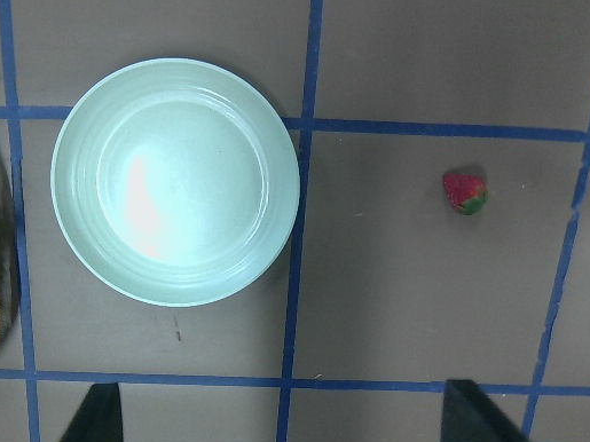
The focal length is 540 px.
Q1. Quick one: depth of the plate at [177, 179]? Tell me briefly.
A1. I'd estimate 44.2 cm.

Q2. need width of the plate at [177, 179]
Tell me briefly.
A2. The plate at [177, 179]: about 19.5 cm.

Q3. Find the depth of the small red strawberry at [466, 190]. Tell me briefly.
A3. That's 42.7 cm.

